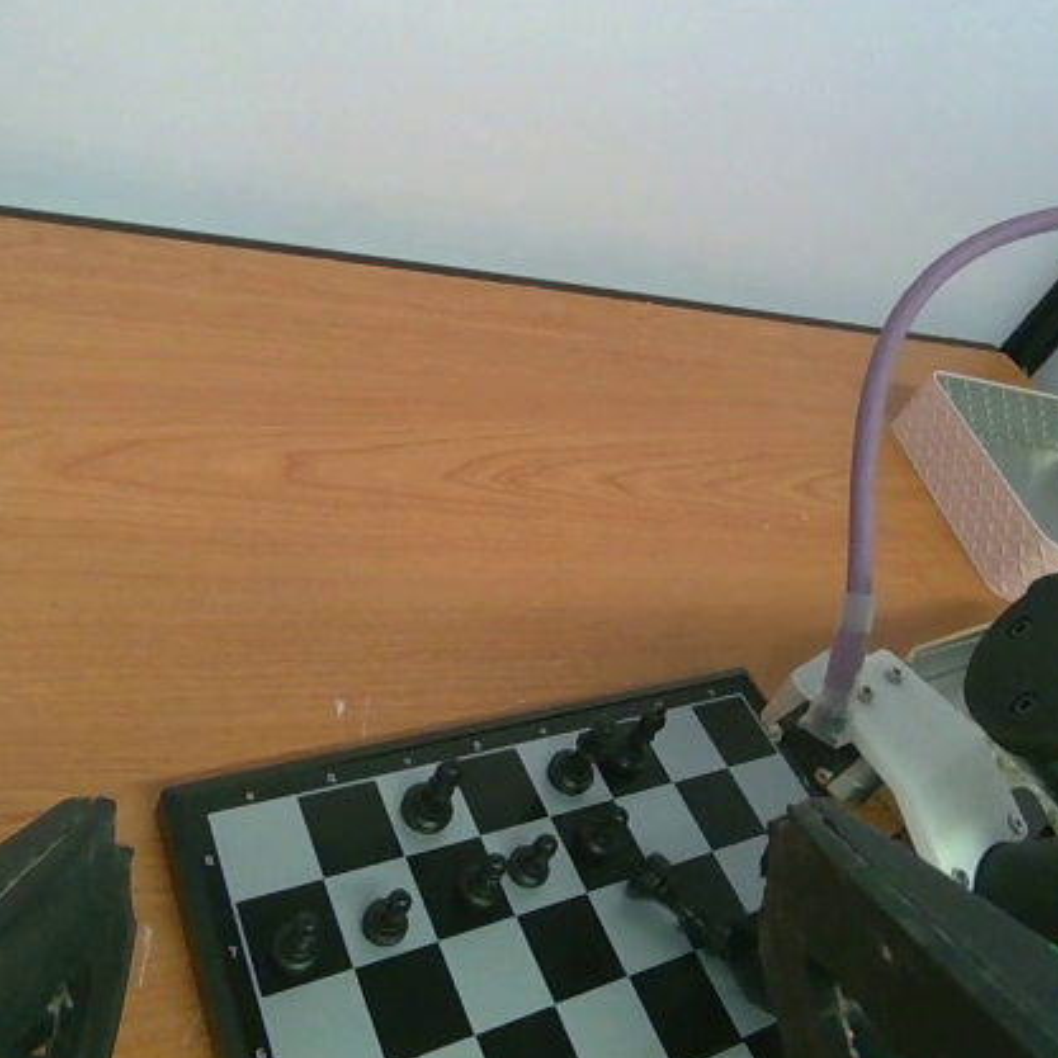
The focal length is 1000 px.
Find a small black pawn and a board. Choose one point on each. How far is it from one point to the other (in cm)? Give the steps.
Small black pawn: at (430, 803), depth: about 36.5 cm
Board: at (572, 983), depth: about 34.2 cm
Offset across the image: about 7.4 cm
Depth offset = 36.5 - 34.2 = 2.3 cm
Total distance = sqrt(offset across the image^2 + depth offset^2) = sqrt(7.4^2 + 2.3^2) = 7.7 cm
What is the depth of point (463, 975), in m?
0.333
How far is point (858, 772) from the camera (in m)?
0.300
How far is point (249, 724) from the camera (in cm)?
39.5
